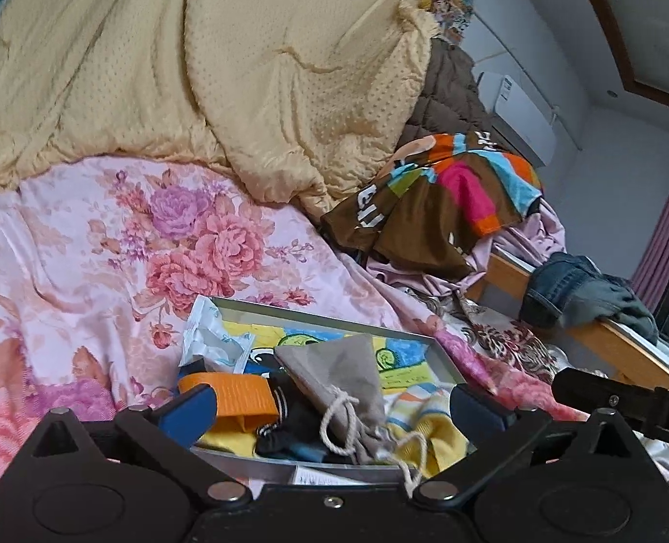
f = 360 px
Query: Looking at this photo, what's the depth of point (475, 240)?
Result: 70.1 cm
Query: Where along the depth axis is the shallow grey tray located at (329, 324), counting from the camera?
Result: 52.1 cm
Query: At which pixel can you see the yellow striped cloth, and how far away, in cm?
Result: (426, 431), 31.5 cm
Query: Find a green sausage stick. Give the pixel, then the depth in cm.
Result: green sausage stick not visible
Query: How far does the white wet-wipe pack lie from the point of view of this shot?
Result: 31.7 cm
